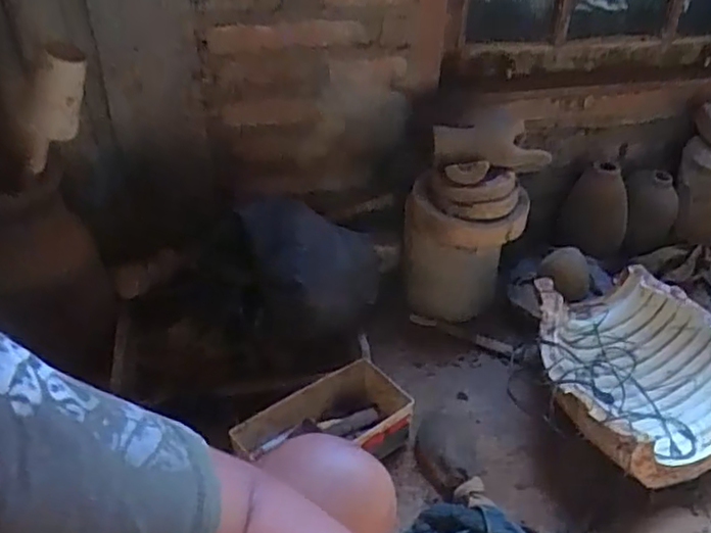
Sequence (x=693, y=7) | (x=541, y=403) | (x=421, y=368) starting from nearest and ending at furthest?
(x=541, y=403) < (x=421, y=368) < (x=693, y=7)

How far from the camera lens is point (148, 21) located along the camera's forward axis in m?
1.016

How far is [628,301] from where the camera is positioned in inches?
42.38

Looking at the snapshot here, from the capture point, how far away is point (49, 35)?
3.072 feet

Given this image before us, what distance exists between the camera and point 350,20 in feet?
3.339

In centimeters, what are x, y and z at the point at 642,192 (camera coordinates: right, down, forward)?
(56.7, -14.6, 127.9)

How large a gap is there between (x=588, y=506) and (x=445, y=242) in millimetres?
467

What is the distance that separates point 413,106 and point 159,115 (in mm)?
437

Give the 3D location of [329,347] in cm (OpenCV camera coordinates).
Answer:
(-3.4, 12.0, 99.9)

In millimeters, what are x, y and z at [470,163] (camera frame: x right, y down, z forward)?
(185, -161, 1058)

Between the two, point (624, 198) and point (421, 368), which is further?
point (624, 198)

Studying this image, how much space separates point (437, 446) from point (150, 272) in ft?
1.680

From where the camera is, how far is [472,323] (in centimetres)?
119.6

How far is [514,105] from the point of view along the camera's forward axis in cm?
118.8

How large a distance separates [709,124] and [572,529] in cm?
91.4

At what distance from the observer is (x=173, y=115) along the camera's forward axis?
41.74 inches

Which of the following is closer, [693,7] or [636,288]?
[636,288]

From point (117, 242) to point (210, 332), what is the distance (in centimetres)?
19.8

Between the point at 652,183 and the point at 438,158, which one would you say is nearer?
the point at 438,158

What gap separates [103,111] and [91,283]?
0.850ft

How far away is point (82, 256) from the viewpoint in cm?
108.9

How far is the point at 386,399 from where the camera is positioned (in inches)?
38.94

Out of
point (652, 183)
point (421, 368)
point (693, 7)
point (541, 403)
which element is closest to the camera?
point (541, 403)
